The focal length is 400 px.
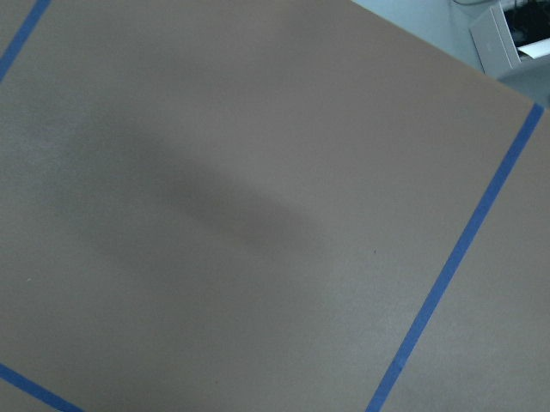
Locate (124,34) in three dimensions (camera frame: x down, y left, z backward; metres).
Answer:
(-0.141, 0.125, -0.328)

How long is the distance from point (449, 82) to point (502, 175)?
0.088 meters

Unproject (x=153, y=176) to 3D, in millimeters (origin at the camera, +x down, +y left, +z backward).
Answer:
(-23, 100, -325)

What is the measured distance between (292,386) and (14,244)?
0.837 feet

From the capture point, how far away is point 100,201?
1.064 feet

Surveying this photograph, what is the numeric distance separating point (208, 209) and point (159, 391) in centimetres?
15.3

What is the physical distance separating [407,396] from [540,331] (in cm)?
12.3

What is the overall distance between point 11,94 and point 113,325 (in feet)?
0.683

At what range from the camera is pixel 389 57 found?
327 mm

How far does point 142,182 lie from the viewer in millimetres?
325

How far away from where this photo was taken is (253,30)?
328 mm

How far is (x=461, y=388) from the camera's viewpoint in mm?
325

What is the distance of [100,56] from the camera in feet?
1.074

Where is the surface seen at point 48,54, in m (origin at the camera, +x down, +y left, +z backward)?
(-0.125, 0.188, -0.327)

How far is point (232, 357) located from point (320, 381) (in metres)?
0.075

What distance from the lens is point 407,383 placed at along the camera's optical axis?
0.325 meters

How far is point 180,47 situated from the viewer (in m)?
0.328

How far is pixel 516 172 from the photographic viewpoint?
325mm
